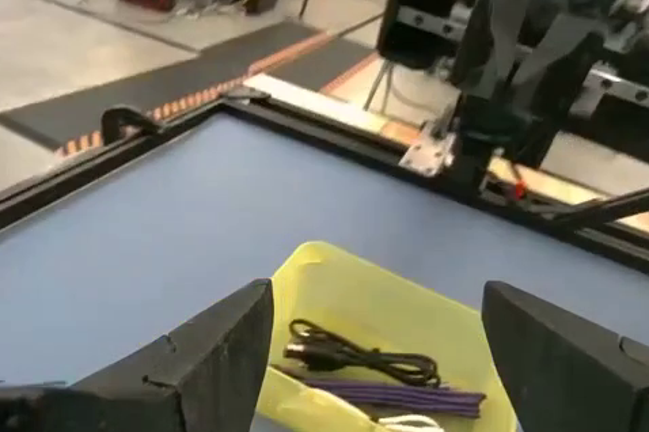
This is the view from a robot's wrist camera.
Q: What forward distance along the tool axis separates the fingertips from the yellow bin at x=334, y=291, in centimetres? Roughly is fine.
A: 24 centimetres
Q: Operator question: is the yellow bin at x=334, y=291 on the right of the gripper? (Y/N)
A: N
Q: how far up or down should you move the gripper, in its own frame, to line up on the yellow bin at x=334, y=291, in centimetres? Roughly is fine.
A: 13 centimetres down
